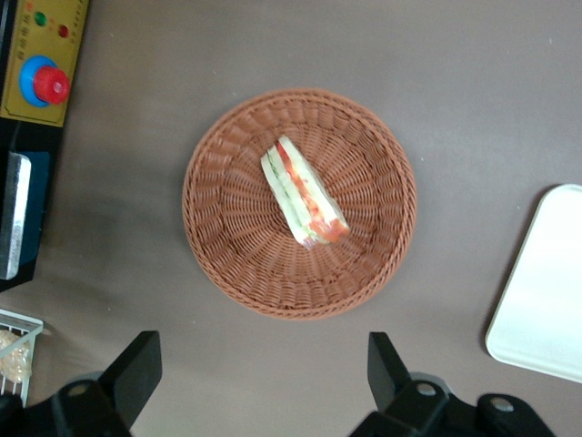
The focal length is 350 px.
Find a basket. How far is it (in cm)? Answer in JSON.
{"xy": [243, 245], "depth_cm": 50.2}
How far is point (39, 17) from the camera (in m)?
0.40
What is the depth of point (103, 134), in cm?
49.7
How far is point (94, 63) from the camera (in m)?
0.48
